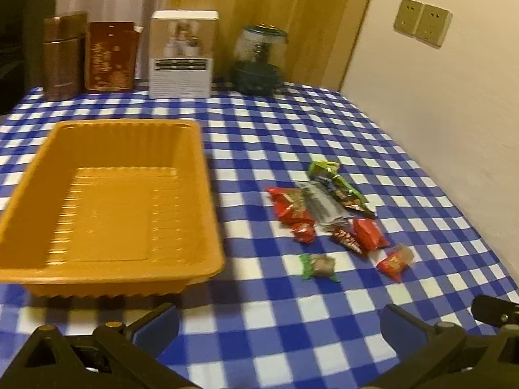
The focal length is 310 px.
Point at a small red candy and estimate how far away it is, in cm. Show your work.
Position in the image: (367, 231)
Edges: (359, 218), (378, 248)
Size in the image = sqrt((378 - 359)^2 + (248 - 218)^2) = 36 px
Actual size: about 4.3 cm
Distance from the camera = focal length * actual size / size in the image = 310 * 4.3 / 36 = 37.0 cm
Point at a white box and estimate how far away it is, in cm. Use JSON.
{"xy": [181, 35], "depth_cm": 50.2}
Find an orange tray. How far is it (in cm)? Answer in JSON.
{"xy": [109, 211], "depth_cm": 33.1}
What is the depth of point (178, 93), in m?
0.591
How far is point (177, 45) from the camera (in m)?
0.516
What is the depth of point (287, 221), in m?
0.370
